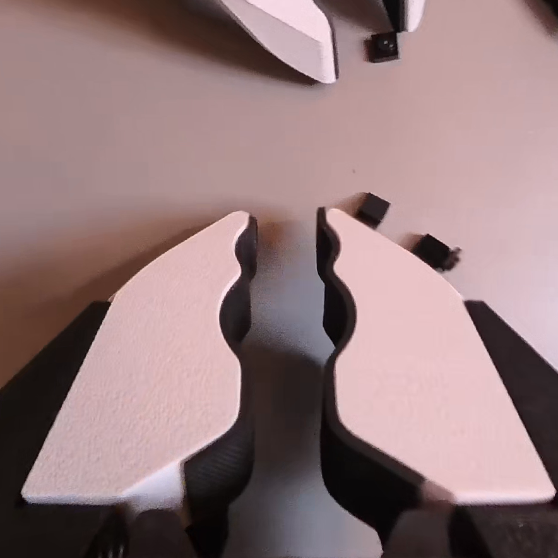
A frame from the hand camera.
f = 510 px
Query: At what distance from the camera does the surface at (x=189, y=403) appear? I need it in millimetres. Answer in a sentence.
Result: Along the camera's viewing axis, the surface at (x=189, y=403) is 77 mm out.
Query: distance camera the surface at (x=279, y=476)
I need it in millimetres. Answer in a sentence.
Result: From where the picture was taken, the surface at (x=279, y=476) is about 154 mm away.
Query: If I'm looking through this camera, how far away is the surface at (x=21, y=444)? I need it in millimetres. Answer in a sentence.
Result: In camera coordinates, the surface at (x=21, y=444) has a depth of 72 mm.
Query: Straight-line distance, the surface at (x=189, y=403) to the surface at (x=48, y=493)? I need it in millimetres. Answer in a sentence.
Result: In the real scene, the surface at (x=189, y=403) and the surface at (x=48, y=493) are separated by 21 mm, point to point.
Query: how far apart the surface at (x=21, y=444) and the surface at (x=279, y=476)
I need it in millimetres. Reply in plain English.
Result: Straight-line distance, the surface at (x=21, y=444) to the surface at (x=279, y=476): 97 mm.
Query: how about the surface at (x=48, y=493), is it farther than 37 mm from the camera
True or false?
Result: True
